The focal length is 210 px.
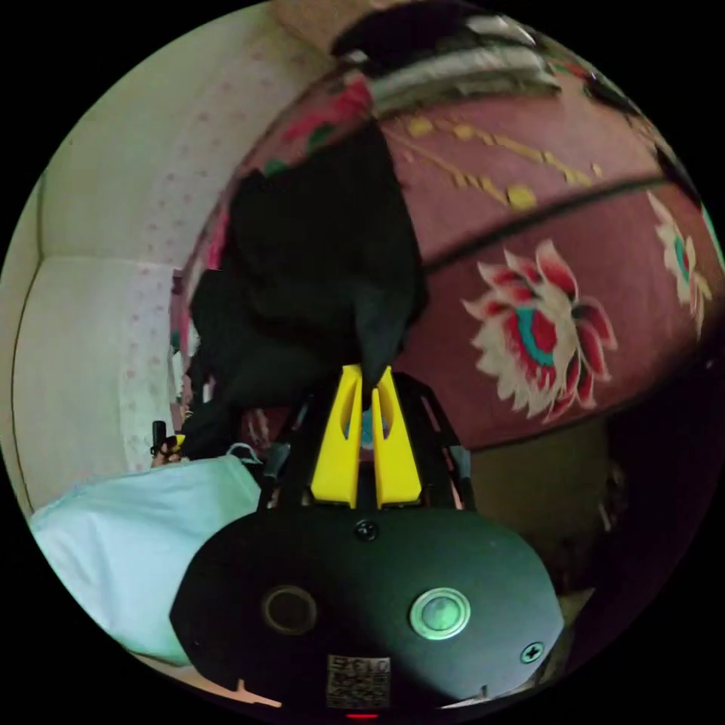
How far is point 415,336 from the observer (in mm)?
249

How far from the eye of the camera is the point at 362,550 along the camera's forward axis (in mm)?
40

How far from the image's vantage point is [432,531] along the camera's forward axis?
0.141 ft

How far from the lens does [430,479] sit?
6.3cm

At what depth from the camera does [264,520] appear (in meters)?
0.046

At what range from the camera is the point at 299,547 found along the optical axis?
0.131 feet

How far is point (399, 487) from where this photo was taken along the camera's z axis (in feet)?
0.201

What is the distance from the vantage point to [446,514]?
4.6 centimetres
